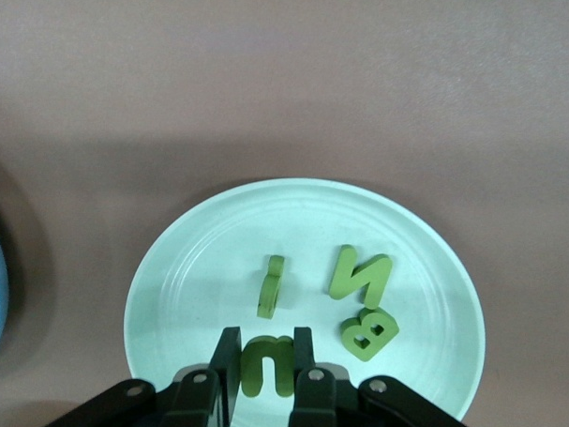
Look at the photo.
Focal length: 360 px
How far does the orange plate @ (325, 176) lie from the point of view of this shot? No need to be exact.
can't see any orange plate

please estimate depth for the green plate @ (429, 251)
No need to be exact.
~19 cm

